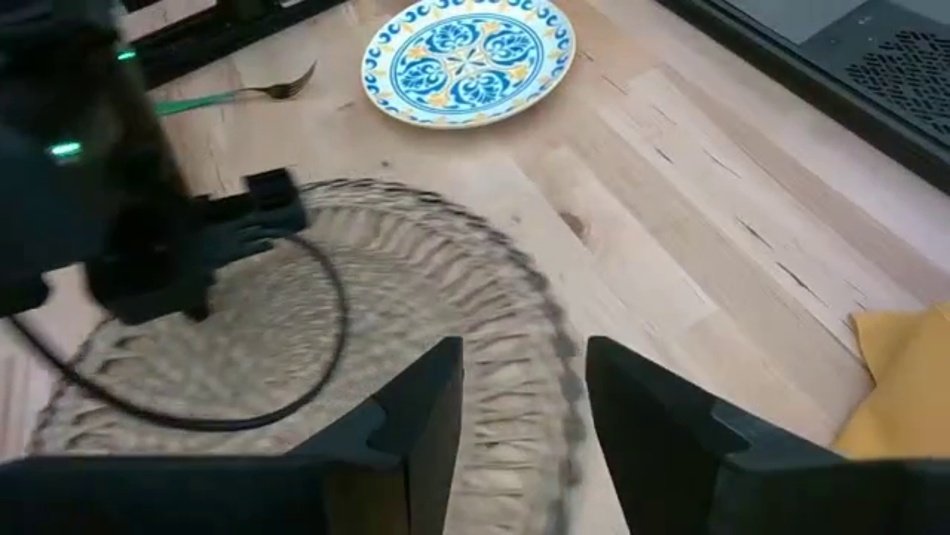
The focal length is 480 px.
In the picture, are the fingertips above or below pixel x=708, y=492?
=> Above.
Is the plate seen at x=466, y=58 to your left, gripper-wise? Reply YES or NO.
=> YES.
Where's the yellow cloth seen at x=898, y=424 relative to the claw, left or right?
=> Right.
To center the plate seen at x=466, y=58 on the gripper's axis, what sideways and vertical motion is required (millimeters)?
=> Left 22 millimeters and up 84 millimeters.
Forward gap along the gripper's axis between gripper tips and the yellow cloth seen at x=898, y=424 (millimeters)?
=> 115 millimeters.
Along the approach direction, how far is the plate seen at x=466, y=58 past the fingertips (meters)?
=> 0.416 meters.
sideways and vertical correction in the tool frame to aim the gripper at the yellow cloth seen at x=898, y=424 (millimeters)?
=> Right 215 millimeters and down 112 millimeters.
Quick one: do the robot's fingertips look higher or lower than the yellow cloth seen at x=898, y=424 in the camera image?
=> Higher.
